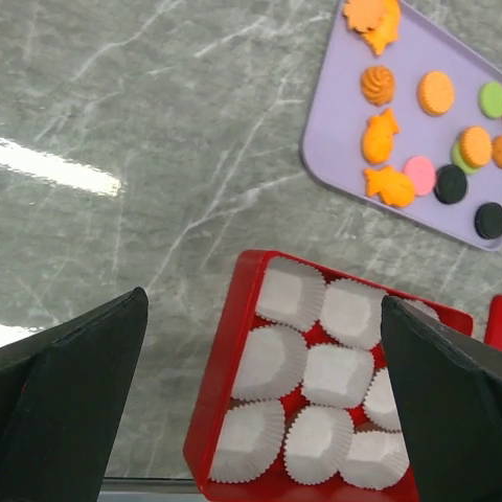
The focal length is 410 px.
So in this frame, is the gripper off to the right or the left of the purple tray at (425, 47)?
=> Left.
So, the orange fish-shaped cookie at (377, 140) or the red box at (240, 319), which would you say is farther from the gripper's fingertips?
=> The orange fish-shaped cookie.
Ignoring left and right, is the orange fish-shaped cookie up or down from the purple tray at (425, 47) in the picture?
=> Down.
